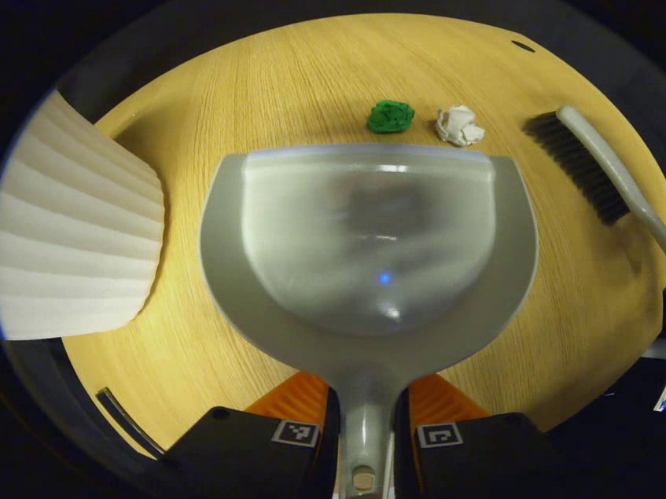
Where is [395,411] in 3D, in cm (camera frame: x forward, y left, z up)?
(8.5, -2.4, -7.9)

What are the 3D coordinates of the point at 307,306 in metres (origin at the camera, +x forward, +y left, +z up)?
(0.150, 0.016, -0.039)

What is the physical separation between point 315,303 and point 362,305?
0.029 meters

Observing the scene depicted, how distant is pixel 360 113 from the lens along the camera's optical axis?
0.653 feet

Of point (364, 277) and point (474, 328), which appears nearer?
point (474, 328)

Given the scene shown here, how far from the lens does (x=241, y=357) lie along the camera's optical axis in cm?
16.2

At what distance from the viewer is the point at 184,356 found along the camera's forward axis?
167 mm

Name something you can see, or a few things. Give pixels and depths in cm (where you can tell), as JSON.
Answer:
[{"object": "desk", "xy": [270, 75]}, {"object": "dustpan", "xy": [368, 240], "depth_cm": 15.5}]

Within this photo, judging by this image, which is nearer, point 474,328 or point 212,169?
point 474,328

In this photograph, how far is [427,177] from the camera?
15.0 centimetres

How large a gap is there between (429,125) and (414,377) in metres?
0.220

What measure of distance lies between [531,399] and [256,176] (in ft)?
1.005

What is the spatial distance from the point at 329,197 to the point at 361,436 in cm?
15.3

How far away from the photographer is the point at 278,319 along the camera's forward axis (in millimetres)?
138

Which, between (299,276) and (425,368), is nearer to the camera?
(425,368)

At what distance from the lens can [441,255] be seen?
0.145 metres

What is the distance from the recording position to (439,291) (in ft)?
0.456

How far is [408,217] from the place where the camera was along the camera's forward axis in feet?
0.499
